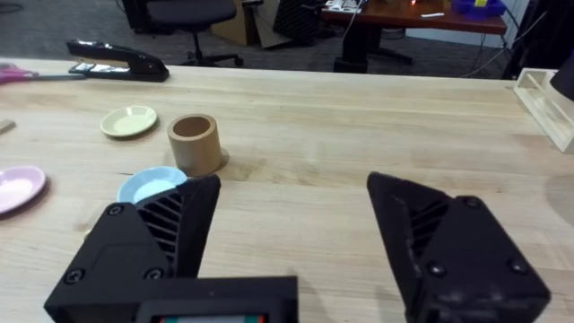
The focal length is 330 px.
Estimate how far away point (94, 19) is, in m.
3.631
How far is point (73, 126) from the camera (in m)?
0.499
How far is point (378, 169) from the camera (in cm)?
43.0
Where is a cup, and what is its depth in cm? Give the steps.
Position in the image: (195, 144)
Endpoints: (172, 151), (218, 138)
Size in pixels = √((218 - 172)² + (151 - 138)²) = 48 px
Physical size ≈ 5.6 cm
Distance from the camera = focal length × physical size / size in pixels = 330 × 5.6 / 48 = 38.5 cm
